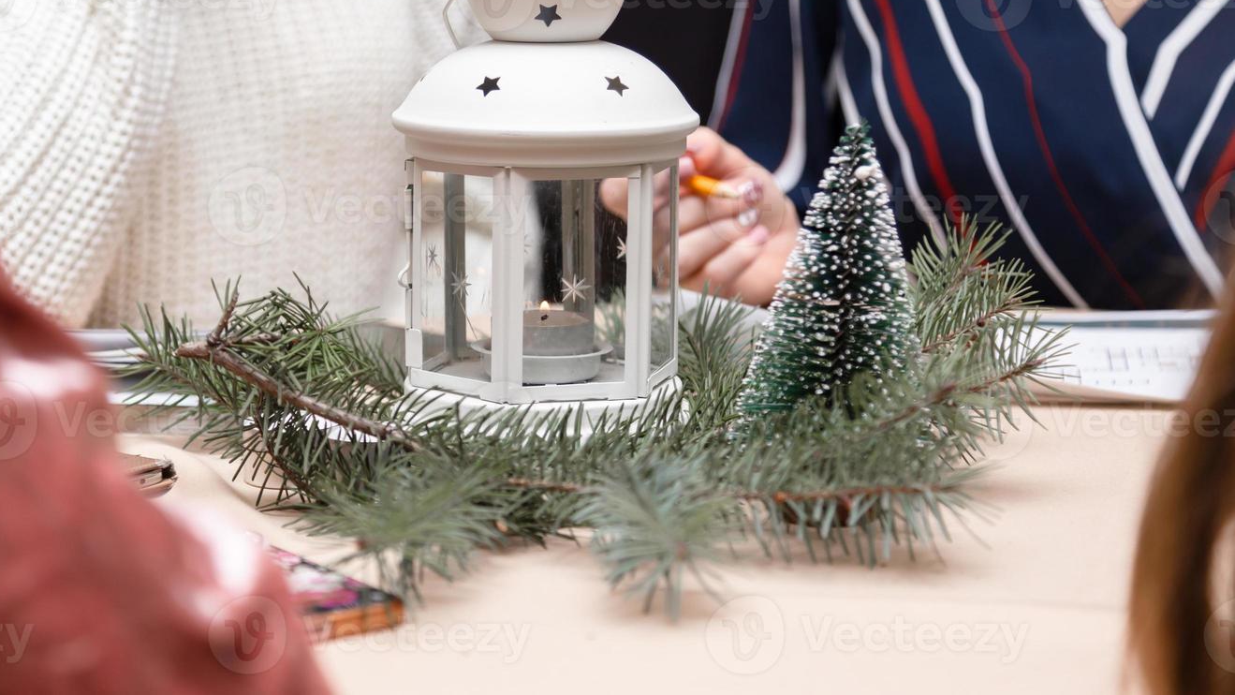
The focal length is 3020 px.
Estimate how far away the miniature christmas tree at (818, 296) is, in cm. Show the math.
Edge pixels: (862, 124), (744, 425)
True size ≈ 12.6 cm
Size in pixels = √((862 - 744)² + (425 - 124)²) = 323 px
Depth = focal length · true size / size in pixels = 3020 · 12.6 / 323 = 117.8 cm
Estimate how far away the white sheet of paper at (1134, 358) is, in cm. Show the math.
Edge pixels: (1038, 322), (1211, 322)
True size ≈ 7.7 cm
Size in pixels = 1211 - 1038 = 173 px
Depth = focal length · true size / size in pixels = 3020 · 7.7 / 173 = 134.4 cm
